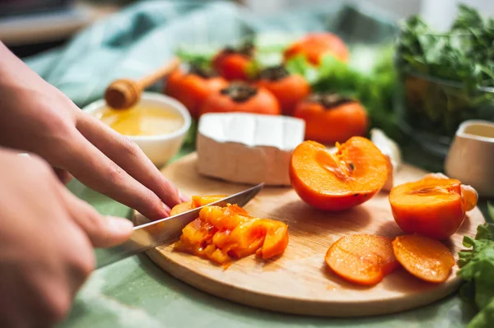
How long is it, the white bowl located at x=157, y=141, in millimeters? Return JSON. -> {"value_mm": 94}
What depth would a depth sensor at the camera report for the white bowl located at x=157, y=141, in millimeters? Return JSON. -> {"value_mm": 791}
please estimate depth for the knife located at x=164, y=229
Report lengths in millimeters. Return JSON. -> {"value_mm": 654}
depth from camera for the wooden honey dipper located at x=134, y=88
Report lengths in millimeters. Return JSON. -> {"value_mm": 833}
